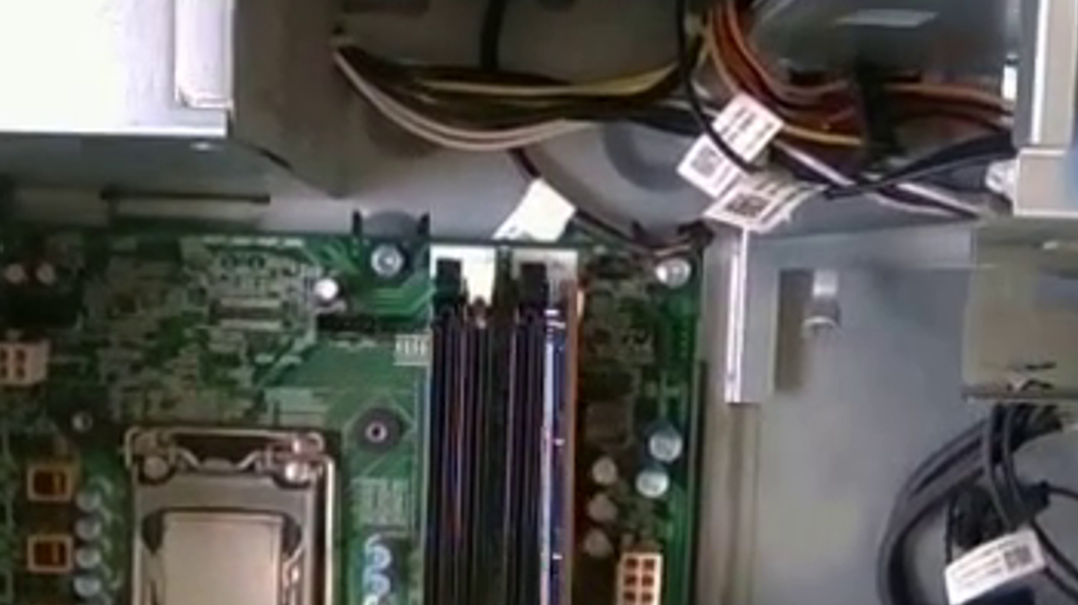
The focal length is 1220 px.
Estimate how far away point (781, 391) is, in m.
0.327
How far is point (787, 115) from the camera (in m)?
0.284
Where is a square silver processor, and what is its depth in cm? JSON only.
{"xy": [231, 505], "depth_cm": 30.7}
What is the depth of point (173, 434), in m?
0.306
